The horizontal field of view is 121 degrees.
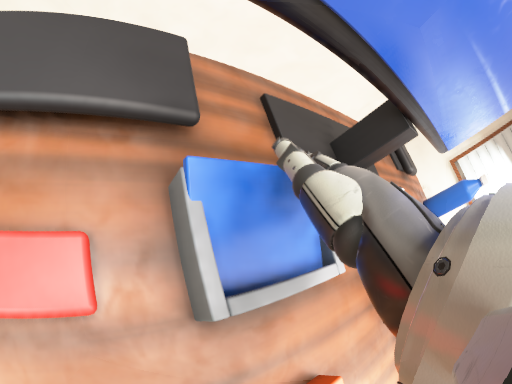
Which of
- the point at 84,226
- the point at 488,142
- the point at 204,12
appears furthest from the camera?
the point at 488,142

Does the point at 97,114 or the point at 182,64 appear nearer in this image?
the point at 97,114

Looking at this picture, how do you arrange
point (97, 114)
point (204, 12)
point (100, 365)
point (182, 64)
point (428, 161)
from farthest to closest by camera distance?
point (428, 161), point (204, 12), point (182, 64), point (97, 114), point (100, 365)

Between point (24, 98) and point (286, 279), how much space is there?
9.41 inches

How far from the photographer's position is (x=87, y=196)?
13.4 centimetres

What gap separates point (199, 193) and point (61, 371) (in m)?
0.14

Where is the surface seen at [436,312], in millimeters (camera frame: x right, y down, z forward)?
(32, 21, 31)

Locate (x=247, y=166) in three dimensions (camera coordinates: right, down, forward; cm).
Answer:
(-0.6, -1.9, 18.2)

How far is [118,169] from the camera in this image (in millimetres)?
156

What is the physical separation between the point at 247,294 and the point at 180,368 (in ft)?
0.22

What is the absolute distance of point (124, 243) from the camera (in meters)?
0.14

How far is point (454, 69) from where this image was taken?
0.513ft

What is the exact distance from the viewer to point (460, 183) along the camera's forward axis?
537 millimetres

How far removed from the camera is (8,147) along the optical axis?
0.343 feet

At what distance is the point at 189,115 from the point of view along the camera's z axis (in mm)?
188

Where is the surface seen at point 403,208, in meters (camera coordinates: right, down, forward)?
(0.044, 0.005, 0.063)

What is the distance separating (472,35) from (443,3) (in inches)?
2.54

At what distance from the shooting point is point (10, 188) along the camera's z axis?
99 mm

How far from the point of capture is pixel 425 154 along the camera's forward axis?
2627mm

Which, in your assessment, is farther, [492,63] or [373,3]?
[492,63]

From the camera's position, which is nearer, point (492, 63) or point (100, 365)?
point (100, 365)

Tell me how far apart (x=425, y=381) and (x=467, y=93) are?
0.33 meters

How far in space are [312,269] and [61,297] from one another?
19.3cm
